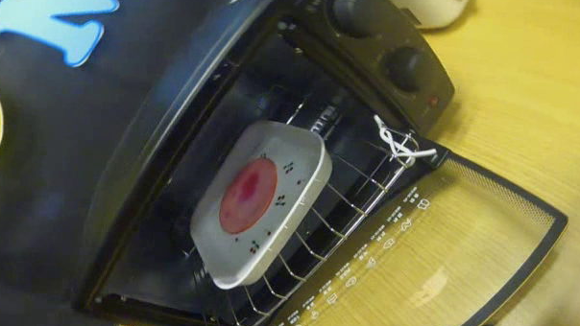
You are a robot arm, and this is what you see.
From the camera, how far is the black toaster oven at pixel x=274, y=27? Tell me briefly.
Depth: 164mm.
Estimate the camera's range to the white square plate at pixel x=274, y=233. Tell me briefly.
Roughly 208mm from the viewpoint.
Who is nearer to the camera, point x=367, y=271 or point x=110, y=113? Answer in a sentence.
That would be point x=367, y=271.
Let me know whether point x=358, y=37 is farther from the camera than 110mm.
yes
